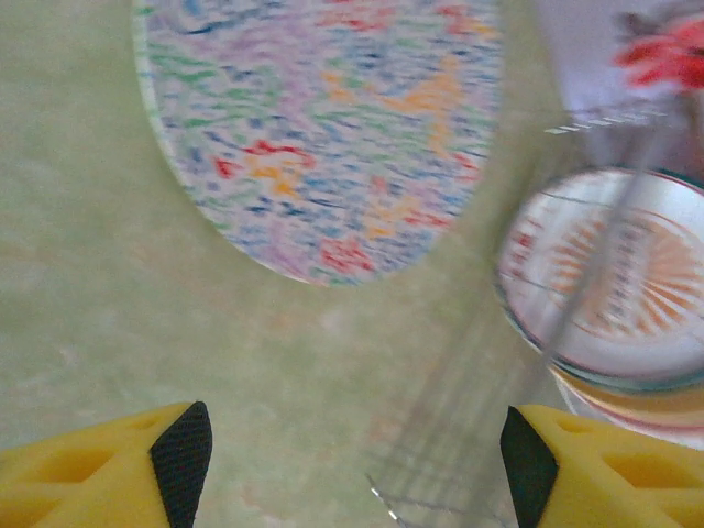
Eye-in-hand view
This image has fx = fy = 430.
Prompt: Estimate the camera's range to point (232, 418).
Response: Approx. 26.5cm.

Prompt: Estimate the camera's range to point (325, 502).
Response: Approx. 33.6cm.

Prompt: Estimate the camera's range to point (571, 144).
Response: Approx. 39.9cm.

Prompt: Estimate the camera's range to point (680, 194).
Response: Approx. 33.7cm.

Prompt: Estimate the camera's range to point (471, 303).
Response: Approx. 39.6cm.

